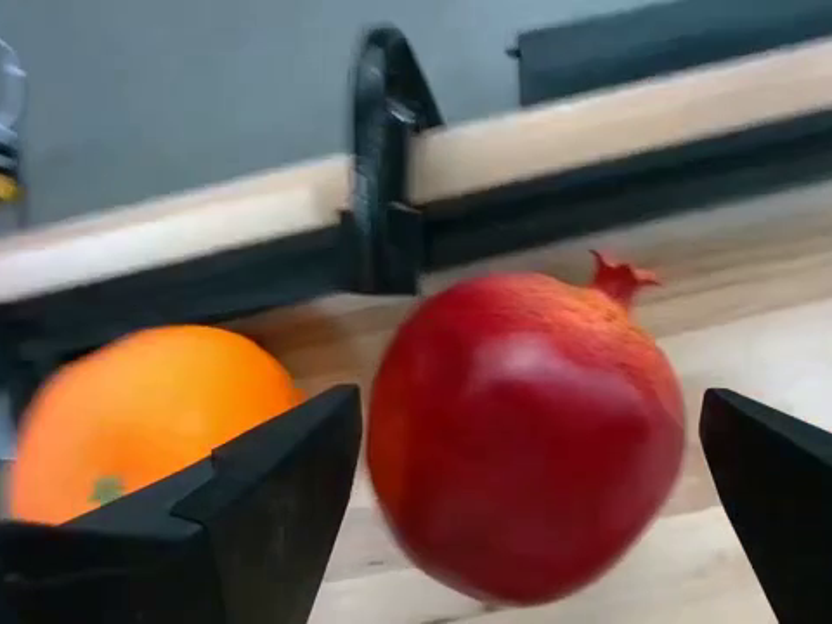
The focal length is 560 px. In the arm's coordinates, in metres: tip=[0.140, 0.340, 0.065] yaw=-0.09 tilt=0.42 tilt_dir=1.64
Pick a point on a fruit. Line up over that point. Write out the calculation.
Fruit: pixel (524, 453)
Spot straight below the gripper: (544, 412)
Offset right in the picture ≈ -0.003 m
Offset up in the picture ≈ -0.008 m
Picture right, in the arm's axes = (cos(yaw), sin(yaw)) = (cos(-0.09), sin(-0.09)) = (0.996, -0.090)
Picture up, in the arm's axes = (-sin(yaw), cos(yaw)) = (0.090, 0.996)
Move = offset right · picture right + offset up · picture up = -0.003 · (0.996, -0.090) + (-0.008) · (0.090, 0.996) = (-0.004, -0.008) m
New position = tip + move = (0.140, 0.340) + (-0.004, -0.008) = (0.136, 0.332) m
Distance to move = √((-0.004)² + (-0.008)²) = 0.009 m
Lined up before moving (within 0.02 m)? 0.009 < 0.02, so yes
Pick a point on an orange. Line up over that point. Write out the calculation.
Orange: pixel (132, 416)
Spot straight below the gripper: (544, 412)
Offset right in the picture ≈ -0.099 m
Offset up in the picture ≈ -0.003 m
Picture right, in the arm's axes = (cos(yaw), sin(yaw)) = (cos(-0.09), sin(-0.09)) = (0.996, -0.090)
Picture up, in the arm's axes = (-sin(yaw), cos(yaw)) = (0.090, 0.996)
Move = offset right · picture right + offset up · picture up = -0.099 · (0.996, -0.090) + (-0.003) · (0.090, 0.996) = (-0.099, 0.006) m
New position = tip + move = (0.140, 0.340) + (-0.099, 0.006) = (0.041, 0.346) m
Distance to move = √((-0.099)² + 0.006²) = 0.099 m
Lined up before moving (within 0.02 m)? 0.099 ≥ 0.02, so no
